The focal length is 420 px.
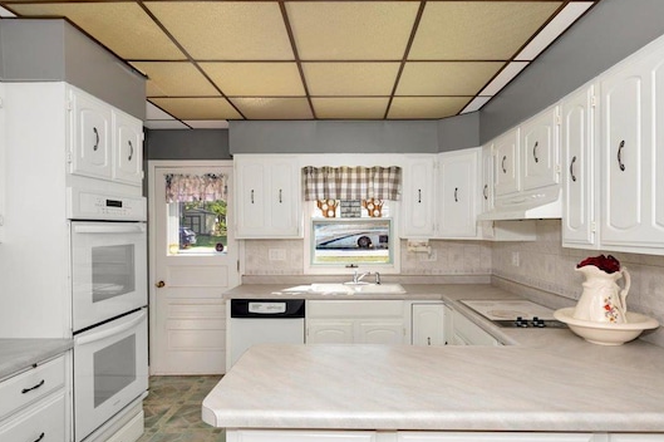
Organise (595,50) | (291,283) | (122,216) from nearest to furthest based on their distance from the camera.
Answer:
(595,50) < (122,216) < (291,283)

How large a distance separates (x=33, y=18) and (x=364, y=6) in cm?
157

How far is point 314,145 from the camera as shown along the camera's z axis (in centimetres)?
385

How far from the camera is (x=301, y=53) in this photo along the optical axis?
2.36m

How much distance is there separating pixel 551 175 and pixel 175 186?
3.44 meters

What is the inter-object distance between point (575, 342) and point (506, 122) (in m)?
1.63

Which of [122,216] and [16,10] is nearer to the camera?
[16,10]

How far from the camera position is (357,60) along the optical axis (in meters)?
2.46

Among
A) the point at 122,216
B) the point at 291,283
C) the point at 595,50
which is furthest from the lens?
the point at 291,283

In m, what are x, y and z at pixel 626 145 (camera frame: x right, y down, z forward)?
(1.11, -0.29, 1.55)

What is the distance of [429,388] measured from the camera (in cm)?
133

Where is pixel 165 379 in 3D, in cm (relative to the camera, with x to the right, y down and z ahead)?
(-163, 156, 409)

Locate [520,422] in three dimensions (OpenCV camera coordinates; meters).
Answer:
(0.53, 0.57, 1.15)

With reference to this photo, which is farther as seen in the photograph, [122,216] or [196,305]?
[196,305]

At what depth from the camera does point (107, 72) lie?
7.78 ft

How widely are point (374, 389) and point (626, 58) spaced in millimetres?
1552

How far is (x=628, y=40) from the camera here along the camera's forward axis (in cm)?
161

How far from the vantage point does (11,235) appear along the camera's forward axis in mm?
2044

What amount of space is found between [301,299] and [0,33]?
2439mm

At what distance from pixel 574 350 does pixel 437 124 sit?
2.50 meters

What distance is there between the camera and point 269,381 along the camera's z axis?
4.65ft

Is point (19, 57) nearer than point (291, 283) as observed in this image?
Yes

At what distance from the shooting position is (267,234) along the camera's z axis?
3790 mm
